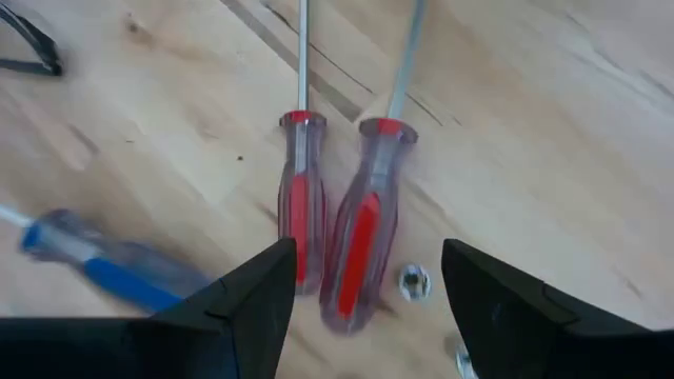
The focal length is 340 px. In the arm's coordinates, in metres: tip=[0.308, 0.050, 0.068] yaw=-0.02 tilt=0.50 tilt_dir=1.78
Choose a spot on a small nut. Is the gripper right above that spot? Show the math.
Small nut: at (413, 281)
Where the gripper would land: (374, 245)
Error right in the picture ≈ 0.019 m
Error up in the picture ≈ -0.018 m
Picture right, in the arm's axes = (cos(yaw), sin(yaw)) = (cos(-0.02), sin(-0.02)) = (1.000, -0.020)
Picture up, in the arm's axes = (-sin(yaw), cos(yaw)) = (0.020, 1.000)
Move = error right · picture right + error up · picture up = 0.019 · (1.000, -0.020) + (-0.018) · (0.020, 1.000) = (0.019, -0.018) m
New position = tip + move = (0.308, 0.050) + (0.019, -0.018) = (0.327, 0.032) m
Distance to move = √(0.019² + (-0.018)²) = 0.026 m
Lined up (within 0.02 m)? 0.026 ≥ 0.02, so no
